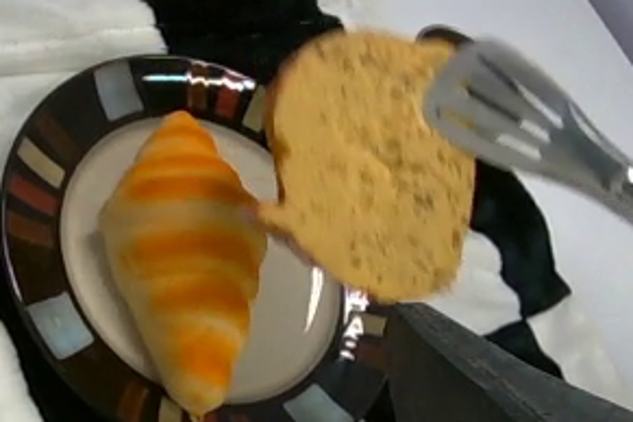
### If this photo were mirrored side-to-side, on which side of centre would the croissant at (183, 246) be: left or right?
right

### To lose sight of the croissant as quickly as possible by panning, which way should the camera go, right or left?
right

